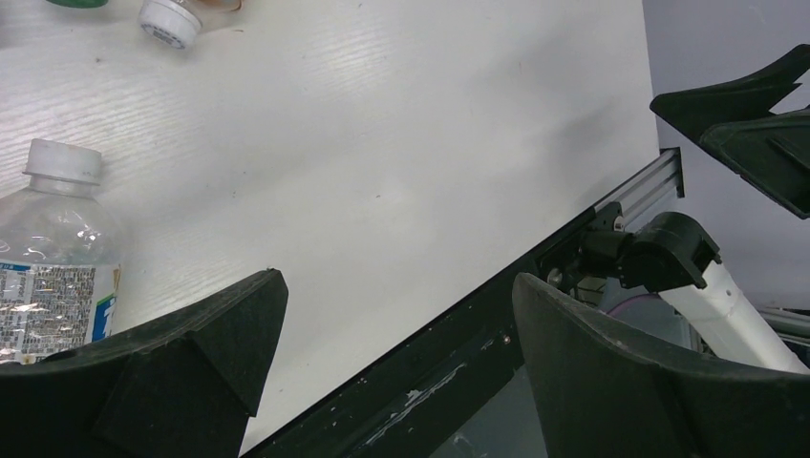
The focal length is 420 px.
**If your eyes travel up the frame, which of the bottle at (60, 234) or the white cap at (60, 161) is the final one they meet?**
the white cap

**A curtain is raised over the photo from its bottom edge. Which of the bottle at (60, 234) or the white cap at (60, 161) gets covered first?**
the bottle

**From the middle of the image, which direction, right or left, should a sideways sweep go so that it reaches the border having never met the white cap at (60, 161)?**
right

**Want the bottle at (60, 234) closer to the image centre? Push it from which side, right or left?**
left

